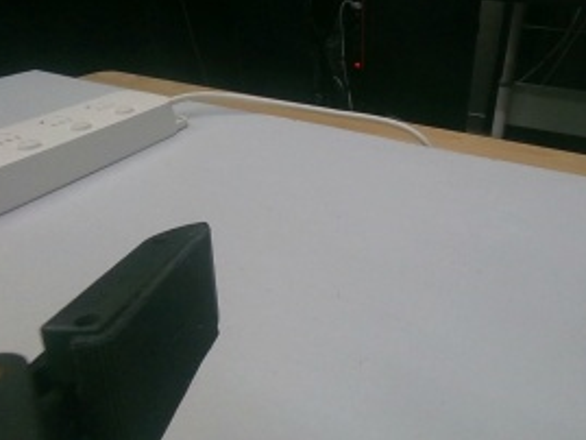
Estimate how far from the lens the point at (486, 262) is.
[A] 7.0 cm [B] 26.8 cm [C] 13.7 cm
B
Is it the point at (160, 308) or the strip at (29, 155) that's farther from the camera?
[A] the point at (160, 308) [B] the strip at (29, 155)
B
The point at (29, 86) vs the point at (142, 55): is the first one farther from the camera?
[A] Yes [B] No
B
